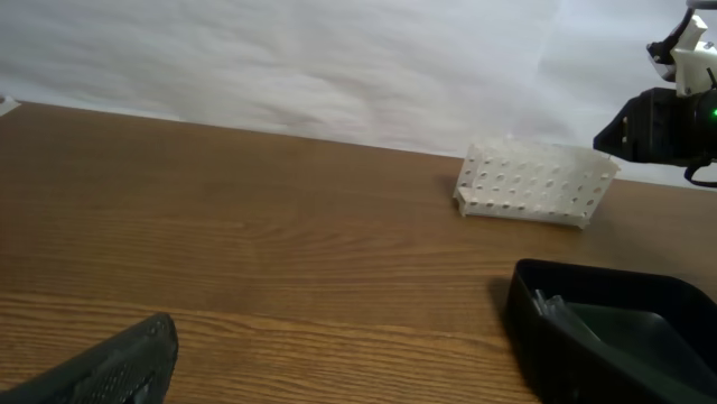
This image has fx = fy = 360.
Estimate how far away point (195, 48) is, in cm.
56.1
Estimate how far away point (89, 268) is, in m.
0.323
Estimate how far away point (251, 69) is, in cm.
57.5
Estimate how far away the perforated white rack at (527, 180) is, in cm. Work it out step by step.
Real size ≈ 18.6 cm
Edges: (460, 174), (606, 189)
Size in pixels = √((606 − 460)² + (189 − 174)²) = 147 px
Depth = focal length × real size / size in pixels = 360 × 18.6 / 147 = 45.6 cm
